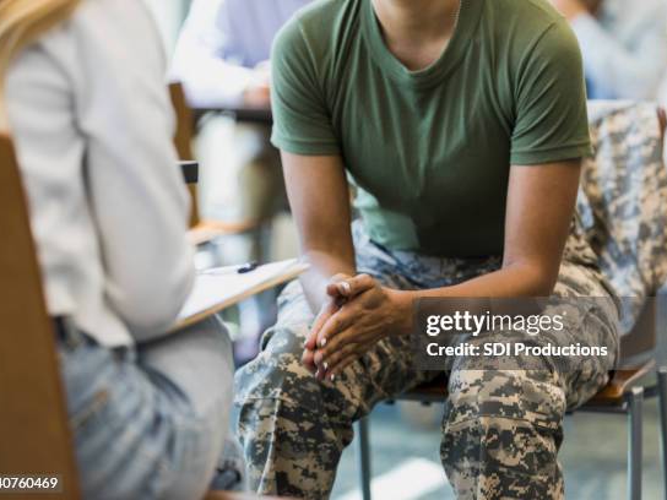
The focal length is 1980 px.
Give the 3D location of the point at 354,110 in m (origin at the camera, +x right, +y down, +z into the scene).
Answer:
(0.03, -0.21, 2.97)

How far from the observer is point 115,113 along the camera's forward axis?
161 cm

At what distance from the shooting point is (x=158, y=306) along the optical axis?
5.68ft

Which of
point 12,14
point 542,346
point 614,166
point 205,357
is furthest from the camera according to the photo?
point 614,166

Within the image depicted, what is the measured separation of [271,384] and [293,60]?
0.57 metres

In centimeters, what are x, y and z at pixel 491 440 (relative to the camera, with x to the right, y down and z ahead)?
(20, 24, 251)

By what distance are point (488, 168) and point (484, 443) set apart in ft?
1.79

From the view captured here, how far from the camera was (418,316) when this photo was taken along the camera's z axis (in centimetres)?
276

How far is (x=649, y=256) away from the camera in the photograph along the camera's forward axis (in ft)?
10.9

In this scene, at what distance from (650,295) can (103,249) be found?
183cm

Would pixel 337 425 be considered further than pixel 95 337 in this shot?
Yes

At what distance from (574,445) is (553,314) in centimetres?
168

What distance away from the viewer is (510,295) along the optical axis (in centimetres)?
276

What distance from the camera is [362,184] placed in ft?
10.2

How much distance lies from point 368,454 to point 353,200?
50 cm

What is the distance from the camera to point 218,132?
670 cm

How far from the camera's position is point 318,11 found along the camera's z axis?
3.03 m

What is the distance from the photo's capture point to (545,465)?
2506mm

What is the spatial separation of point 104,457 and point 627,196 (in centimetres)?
180

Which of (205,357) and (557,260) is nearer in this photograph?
(205,357)

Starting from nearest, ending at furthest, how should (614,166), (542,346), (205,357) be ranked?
(205,357)
(542,346)
(614,166)

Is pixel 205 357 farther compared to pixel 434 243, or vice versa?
pixel 434 243

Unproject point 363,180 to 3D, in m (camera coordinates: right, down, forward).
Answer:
(0.05, -0.11, 3.07)
